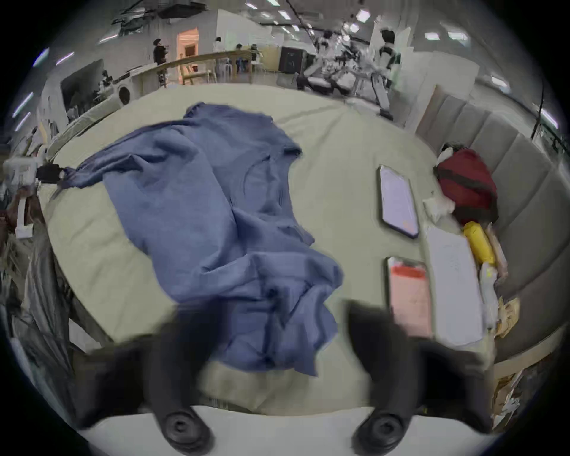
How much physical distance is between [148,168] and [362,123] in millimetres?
654

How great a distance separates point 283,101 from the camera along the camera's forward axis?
50.7cm

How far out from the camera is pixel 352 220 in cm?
21.4

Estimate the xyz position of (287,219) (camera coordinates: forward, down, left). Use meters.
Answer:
(0.196, -0.010, -0.003)

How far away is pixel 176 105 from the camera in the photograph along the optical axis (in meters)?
0.439

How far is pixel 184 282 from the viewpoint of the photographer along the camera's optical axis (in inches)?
5.09

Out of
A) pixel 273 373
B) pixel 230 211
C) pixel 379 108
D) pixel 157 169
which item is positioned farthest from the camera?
pixel 379 108

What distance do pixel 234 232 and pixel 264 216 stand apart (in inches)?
1.59

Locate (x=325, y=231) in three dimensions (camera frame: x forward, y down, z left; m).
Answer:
(0.198, 0.004, -0.049)

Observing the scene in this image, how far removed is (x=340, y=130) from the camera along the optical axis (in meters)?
0.397

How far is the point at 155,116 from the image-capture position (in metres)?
0.370

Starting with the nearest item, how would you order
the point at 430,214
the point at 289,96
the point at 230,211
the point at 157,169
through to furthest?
1. the point at 230,211
2. the point at 157,169
3. the point at 430,214
4. the point at 289,96

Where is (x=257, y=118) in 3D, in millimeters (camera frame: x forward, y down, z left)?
(307, -233, 59)

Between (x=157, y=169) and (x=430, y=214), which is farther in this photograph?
(x=430, y=214)

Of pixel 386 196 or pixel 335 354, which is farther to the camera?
pixel 386 196

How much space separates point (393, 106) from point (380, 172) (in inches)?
144.28

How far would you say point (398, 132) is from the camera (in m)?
0.559

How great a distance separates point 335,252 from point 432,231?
0.689ft

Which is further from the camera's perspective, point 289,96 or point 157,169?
point 289,96

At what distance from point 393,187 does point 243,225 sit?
0.909 feet

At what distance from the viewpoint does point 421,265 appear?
0.598 ft

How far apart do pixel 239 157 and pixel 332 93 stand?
4.589 meters

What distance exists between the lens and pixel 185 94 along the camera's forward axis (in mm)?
575
